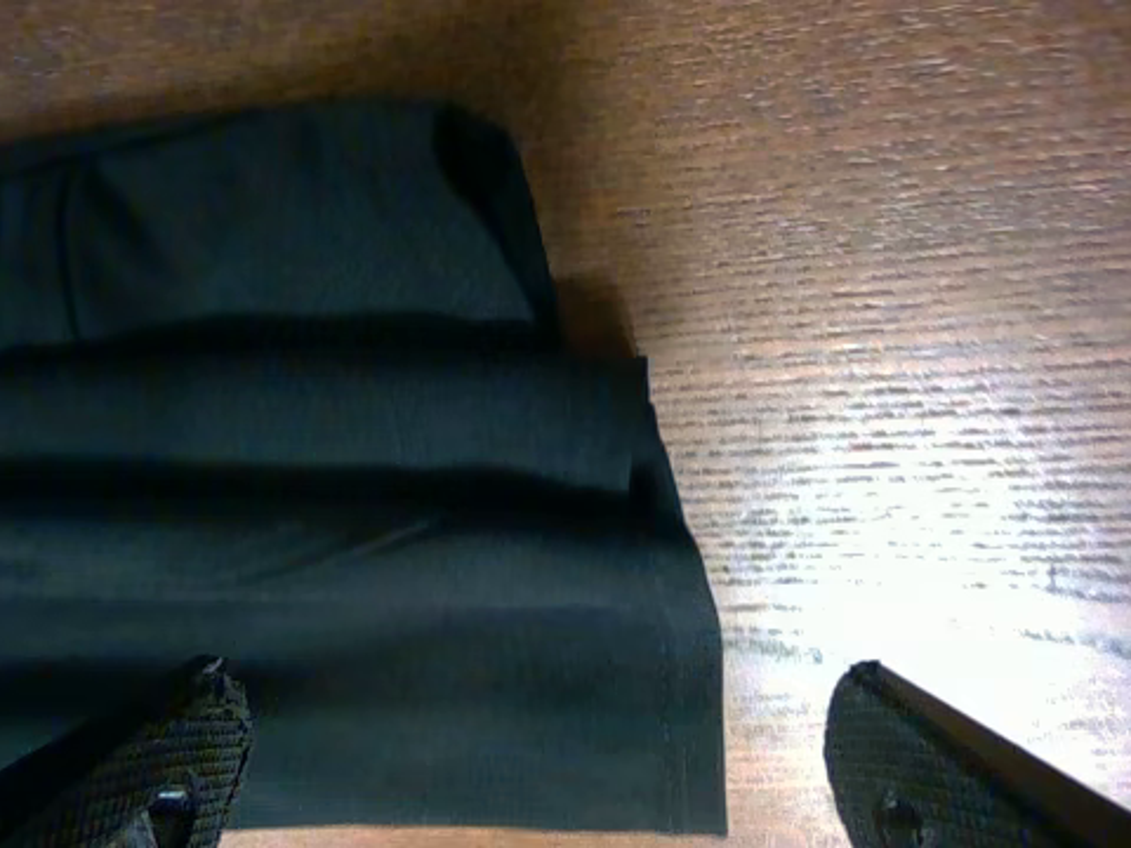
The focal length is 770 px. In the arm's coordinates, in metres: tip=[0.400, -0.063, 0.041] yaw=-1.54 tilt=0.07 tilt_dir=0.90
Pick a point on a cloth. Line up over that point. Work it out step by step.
Cloth: at (203, 420)
Where the gripper would land: (549, 520)
Gap right in the picture ≈ -0.062 m
Gap up in the picture ≈ 0.017 m
Picture right, in the arm's axes = (cos(yaw), sin(yaw)) = (cos(-1.54), sin(-1.54)) = (0.031, -1.000)
Picture up, in the arm's axes = (-sin(yaw), cos(yaw)) = (1.000, 0.031)
Move = gap right * picture right + gap up * picture up = -0.062 * (0.031, -1.000) + 0.017 * (1.000, 0.031) = (0.015, 0.063) m
Target = tip + move = (0.400, -0.063) + (0.015, 0.063) = (0.415, 0.000) m
Length of the move = sqrt(0.015^2 + 0.063^2) = 0.065 m
Lined up before moving (within 0.02 m)? 0.065 >= 0.02, so no
